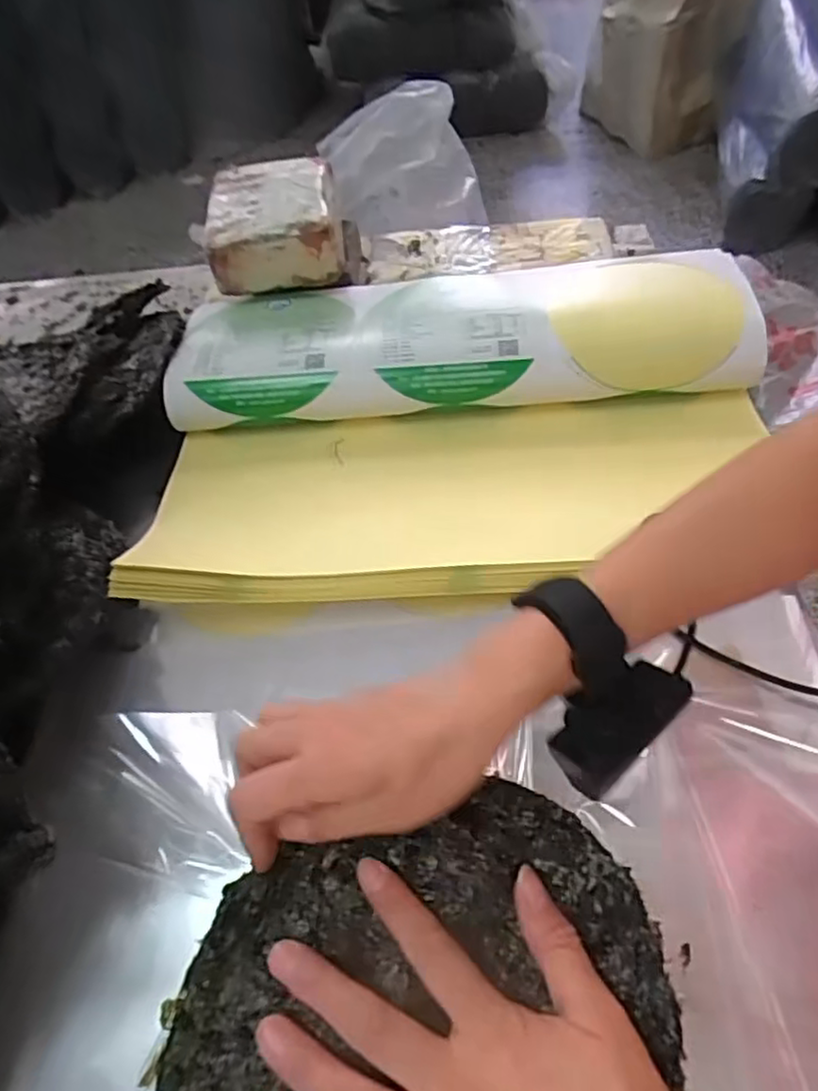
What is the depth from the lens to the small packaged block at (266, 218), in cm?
61.1
